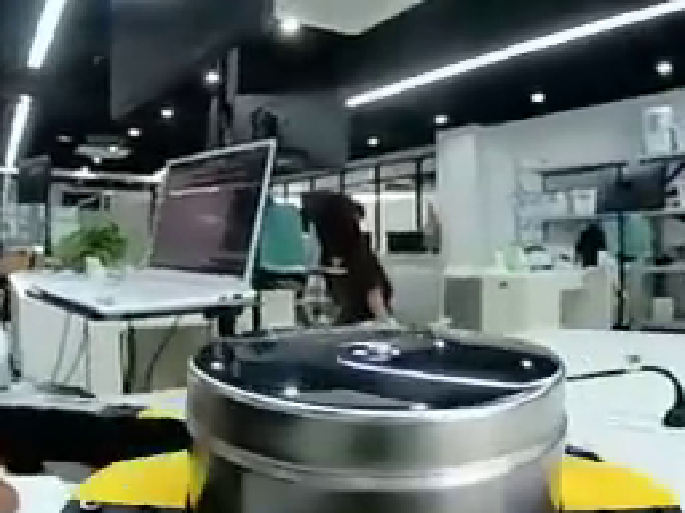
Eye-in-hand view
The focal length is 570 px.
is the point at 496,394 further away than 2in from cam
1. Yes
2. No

1

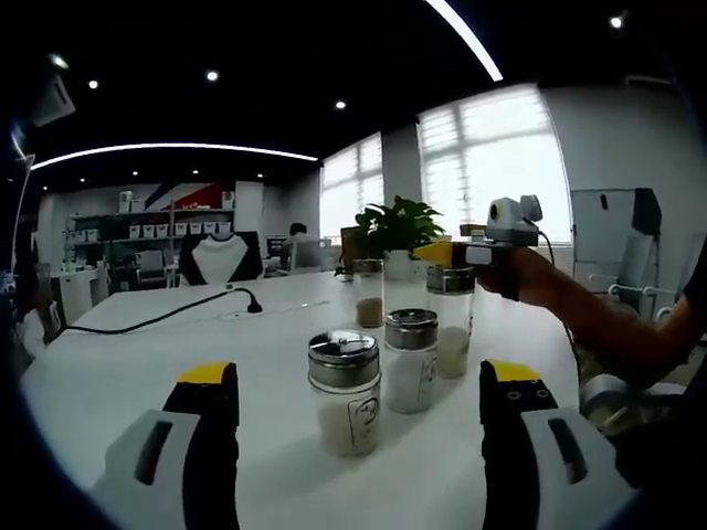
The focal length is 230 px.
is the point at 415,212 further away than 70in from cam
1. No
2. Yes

1

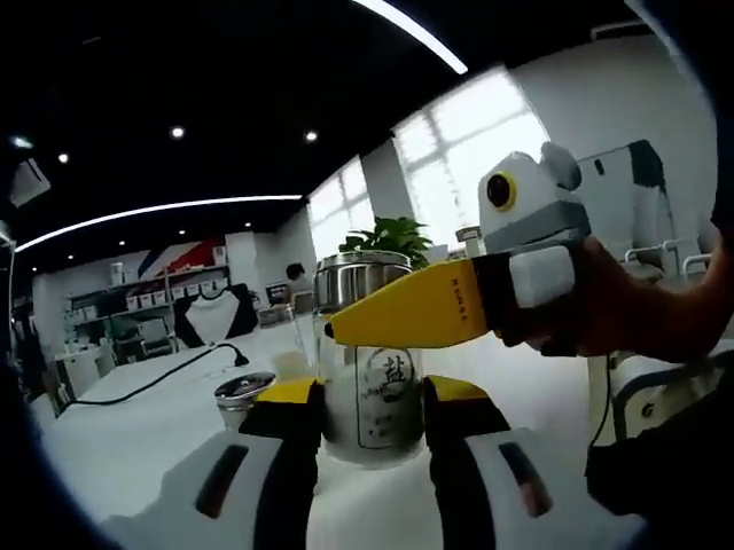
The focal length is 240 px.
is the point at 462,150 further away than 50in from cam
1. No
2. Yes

2

